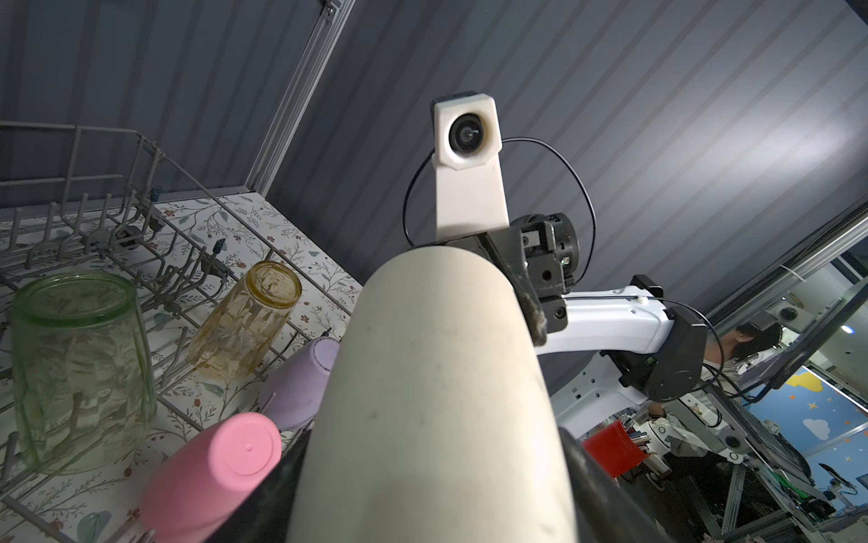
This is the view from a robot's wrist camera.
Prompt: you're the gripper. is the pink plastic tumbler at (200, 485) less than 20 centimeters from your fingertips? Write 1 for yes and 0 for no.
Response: 0

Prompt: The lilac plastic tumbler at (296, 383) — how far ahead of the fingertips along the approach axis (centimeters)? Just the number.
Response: 19.6

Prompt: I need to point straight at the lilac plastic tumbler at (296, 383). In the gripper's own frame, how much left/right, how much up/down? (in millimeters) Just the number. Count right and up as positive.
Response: [-158, -178]

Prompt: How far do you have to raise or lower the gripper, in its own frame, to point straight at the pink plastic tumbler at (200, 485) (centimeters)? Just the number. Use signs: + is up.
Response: -15.2

